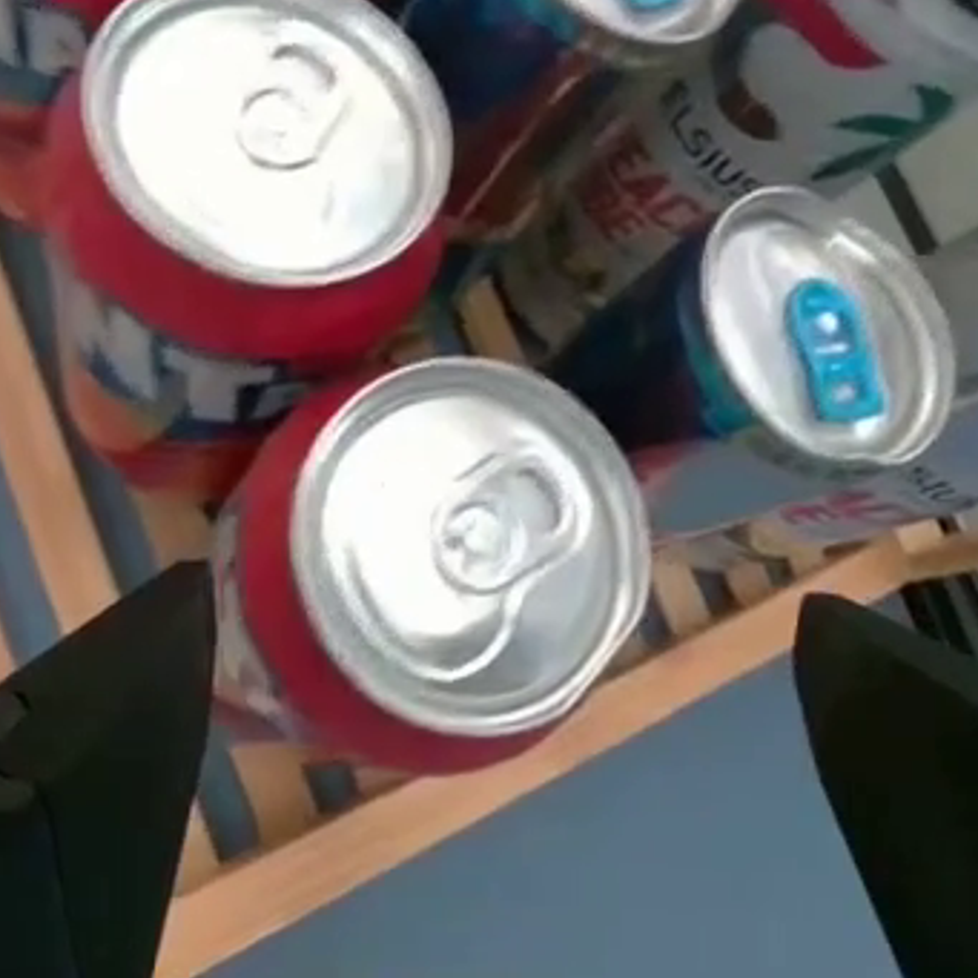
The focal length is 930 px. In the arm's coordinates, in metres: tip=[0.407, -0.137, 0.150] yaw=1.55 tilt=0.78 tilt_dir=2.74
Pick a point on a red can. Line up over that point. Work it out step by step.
Red can: at (437, 549)
Going straight down, the gripper lands at: (474, 657)
Error right in the picture ≈ -0.005 m
Error up in the picture ≈ 0.015 m
Picture right, in the arm's axes = (cos(yaw), sin(yaw)) = (cos(1.55), sin(1.55)) = (0.021, 1.000)
Picture up, in the arm's axes = (-sin(yaw), cos(yaw)) = (-1.000, 0.021)
Move = error right × picture right + error up × picture up = -0.005 × (0.021, 1.000) + 0.015 × (-1.000, 0.021) = (-0.015, -0.005) m
Target = tip + move = (0.407, -0.137) + (-0.015, -0.005) = (0.392, -0.142) m
Distance to move = √((-0.015)² + (-0.005)²) = 0.016 m
Already lined up (within 0.02 m)? 0.016 < 0.02, so yes
